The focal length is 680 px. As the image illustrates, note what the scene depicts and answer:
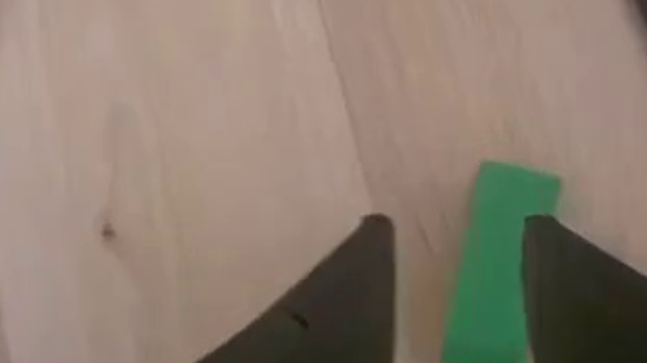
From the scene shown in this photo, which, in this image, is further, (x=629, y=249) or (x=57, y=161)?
(x=57, y=161)

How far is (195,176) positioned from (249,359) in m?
0.11

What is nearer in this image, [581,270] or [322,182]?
[581,270]

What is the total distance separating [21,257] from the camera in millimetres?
174

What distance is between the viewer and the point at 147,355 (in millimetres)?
168

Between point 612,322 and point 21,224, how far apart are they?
147 mm

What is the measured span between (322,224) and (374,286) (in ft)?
0.29

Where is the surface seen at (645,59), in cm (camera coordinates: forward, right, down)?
(15.7, 7.9, -3.0)

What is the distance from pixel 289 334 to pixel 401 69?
0.11m

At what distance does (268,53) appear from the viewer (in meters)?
0.17

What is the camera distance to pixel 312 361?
0.06m

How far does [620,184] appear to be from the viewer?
0.511ft

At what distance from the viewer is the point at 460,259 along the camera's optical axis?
0.15 metres

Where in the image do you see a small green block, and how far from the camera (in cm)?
(497,295), 15.1 cm

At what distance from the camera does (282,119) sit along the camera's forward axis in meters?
0.17

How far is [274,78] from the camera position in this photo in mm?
169

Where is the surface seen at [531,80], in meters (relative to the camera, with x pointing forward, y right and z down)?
(0.160, 0.051, -0.025)
